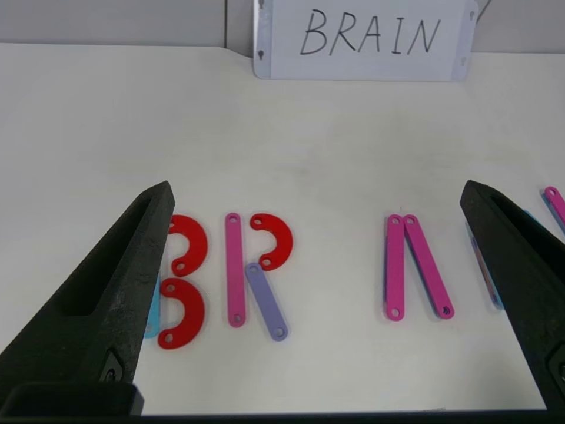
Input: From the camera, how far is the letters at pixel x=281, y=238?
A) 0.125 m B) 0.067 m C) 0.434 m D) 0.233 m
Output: C
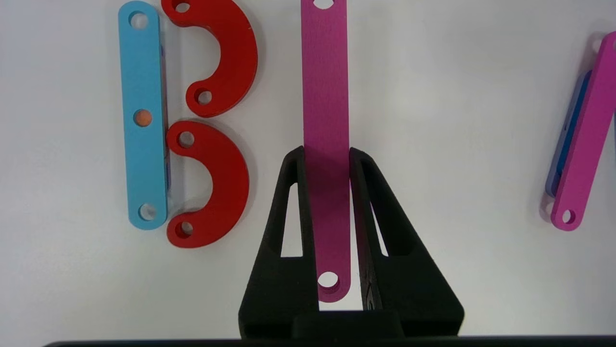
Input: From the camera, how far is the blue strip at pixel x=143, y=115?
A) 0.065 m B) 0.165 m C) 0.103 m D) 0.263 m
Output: B
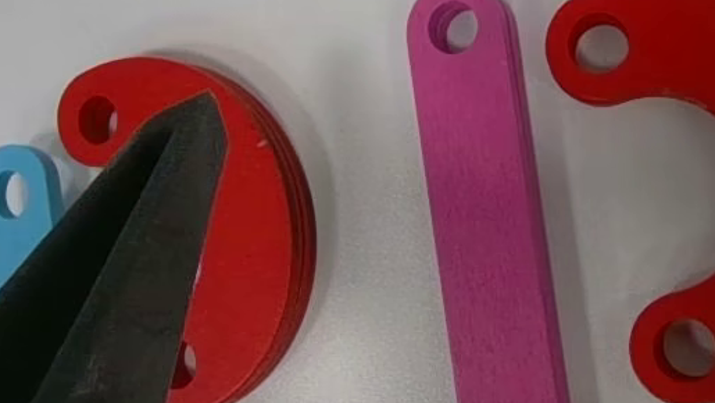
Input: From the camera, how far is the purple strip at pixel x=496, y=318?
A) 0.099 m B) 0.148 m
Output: B
